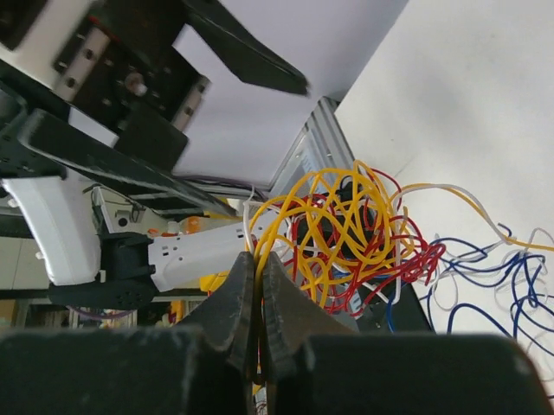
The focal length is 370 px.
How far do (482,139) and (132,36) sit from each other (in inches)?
15.35

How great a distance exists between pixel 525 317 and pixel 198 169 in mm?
663

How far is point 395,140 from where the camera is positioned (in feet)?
1.850

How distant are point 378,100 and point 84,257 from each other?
48.5cm

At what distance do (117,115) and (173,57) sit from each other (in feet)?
0.187

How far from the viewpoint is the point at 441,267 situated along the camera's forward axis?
0.472m

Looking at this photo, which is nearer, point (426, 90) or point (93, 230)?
point (93, 230)

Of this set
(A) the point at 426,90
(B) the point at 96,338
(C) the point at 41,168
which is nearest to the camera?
(B) the point at 96,338

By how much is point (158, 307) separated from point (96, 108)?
2.777 metres

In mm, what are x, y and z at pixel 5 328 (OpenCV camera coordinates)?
(-1701, 756, 2251)

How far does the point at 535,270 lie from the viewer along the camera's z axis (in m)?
0.374

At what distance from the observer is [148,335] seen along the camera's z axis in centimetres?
3.2

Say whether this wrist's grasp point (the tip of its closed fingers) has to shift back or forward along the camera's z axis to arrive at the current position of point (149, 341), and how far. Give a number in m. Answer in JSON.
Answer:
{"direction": "back", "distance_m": 0.117}

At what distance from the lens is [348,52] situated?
0.688 m

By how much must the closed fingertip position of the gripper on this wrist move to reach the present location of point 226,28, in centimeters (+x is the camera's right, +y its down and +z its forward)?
(-2.4, -12.8, 7.7)

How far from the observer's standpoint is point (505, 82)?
0.420 metres

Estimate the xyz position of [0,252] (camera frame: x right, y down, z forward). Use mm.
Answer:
(-1838, 302, 2392)

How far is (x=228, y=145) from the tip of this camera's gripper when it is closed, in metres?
0.684

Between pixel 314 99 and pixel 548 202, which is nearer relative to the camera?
pixel 548 202

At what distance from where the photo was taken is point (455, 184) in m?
0.464

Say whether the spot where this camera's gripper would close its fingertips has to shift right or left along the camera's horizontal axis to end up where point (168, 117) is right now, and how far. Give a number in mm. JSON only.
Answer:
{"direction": "left", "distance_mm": 72}

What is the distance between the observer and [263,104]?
0.741 metres

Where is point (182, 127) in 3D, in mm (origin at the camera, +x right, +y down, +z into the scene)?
(-72, -60, 280)

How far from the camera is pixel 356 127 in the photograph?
649mm

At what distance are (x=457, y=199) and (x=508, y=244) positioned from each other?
0.081 metres

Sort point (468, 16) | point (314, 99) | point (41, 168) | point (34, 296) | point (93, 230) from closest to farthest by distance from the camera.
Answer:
point (41, 168) → point (93, 230) → point (468, 16) → point (314, 99) → point (34, 296)

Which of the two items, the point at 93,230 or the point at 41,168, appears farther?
the point at 93,230
